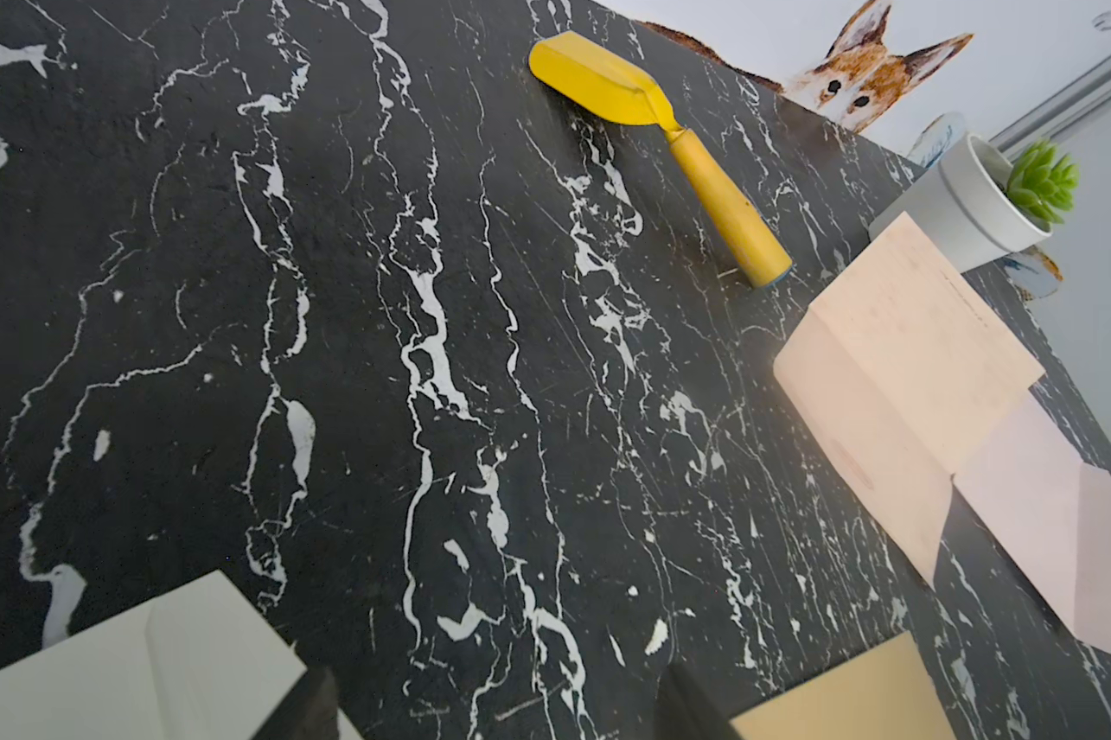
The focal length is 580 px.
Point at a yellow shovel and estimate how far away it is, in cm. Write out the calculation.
Pixel: (606, 84)
Endpoints: (552, 37), (790, 265)
Size in pixels = sqrt((790 - 552)^2 + (265 - 37)^2) = 330 px
Actual size ≈ 19.3 cm
Distance = focal length * actual size / size in pixels = 580 * 19.3 / 330 = 33.9 cm
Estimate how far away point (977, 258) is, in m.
0.443
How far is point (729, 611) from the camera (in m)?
0.241
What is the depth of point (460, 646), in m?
0.183
